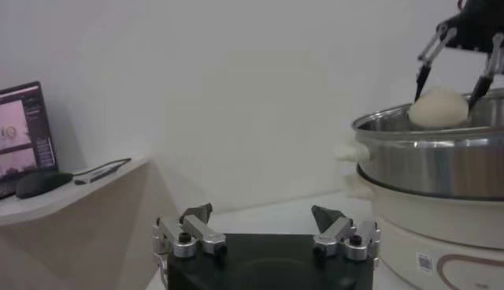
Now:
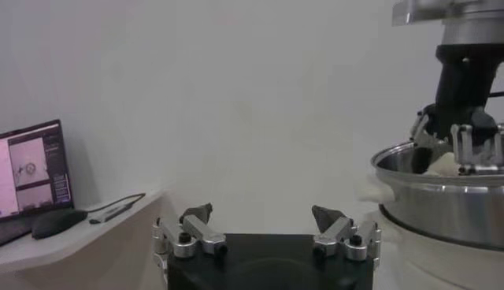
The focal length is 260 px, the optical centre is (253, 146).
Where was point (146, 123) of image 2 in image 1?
[131, 87]
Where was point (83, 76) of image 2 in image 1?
[62, 35]
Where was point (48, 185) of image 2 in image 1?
[30, 149]
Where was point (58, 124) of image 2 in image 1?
[38, 87]
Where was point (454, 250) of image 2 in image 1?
[420, 202]
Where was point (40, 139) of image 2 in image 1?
[19, 101]
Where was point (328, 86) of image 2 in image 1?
[316, 53]
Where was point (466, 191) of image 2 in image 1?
[435, 145]
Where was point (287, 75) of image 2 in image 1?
[275, 41]
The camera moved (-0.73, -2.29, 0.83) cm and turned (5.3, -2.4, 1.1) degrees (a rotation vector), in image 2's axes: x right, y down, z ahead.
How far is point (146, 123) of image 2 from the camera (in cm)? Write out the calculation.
Match in image 1: (131, 87)
Lens distortion: small
Without the rotation = (131, 87) rotated by (-5.3, 2.4, -1.1) degrees = (145, 115)
Parallax in y = 115 - 123 = -8 px, too small to triangulate
Estimated depth: about 72.3 cm
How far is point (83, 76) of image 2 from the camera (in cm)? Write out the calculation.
Match in image 1: (62, 35)
Lens distortion: small
Without the rotation = (62, 35) rotated by (-5.3, 2.4, -1.1) degrees = (82, 68)
Parallax in y = 68 - 76 = -8 px, too small to triangulate
Estimated depth: about 74.0 cm
